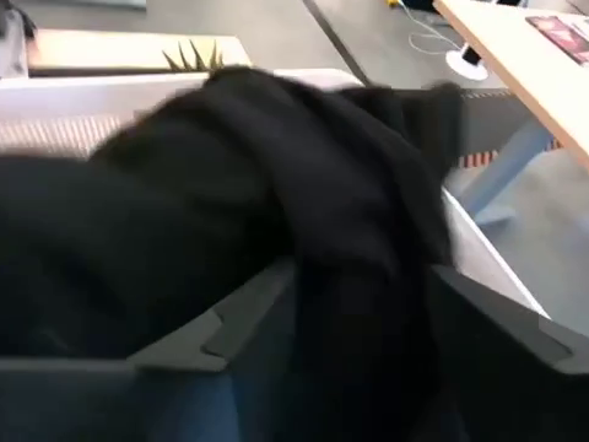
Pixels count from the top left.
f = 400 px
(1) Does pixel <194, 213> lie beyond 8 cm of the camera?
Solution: yes
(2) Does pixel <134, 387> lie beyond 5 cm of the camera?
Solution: no
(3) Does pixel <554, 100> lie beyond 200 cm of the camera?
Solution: no
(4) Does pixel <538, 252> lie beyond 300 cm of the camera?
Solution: no
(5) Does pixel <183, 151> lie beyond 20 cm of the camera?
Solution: no
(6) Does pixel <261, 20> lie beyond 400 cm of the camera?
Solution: no
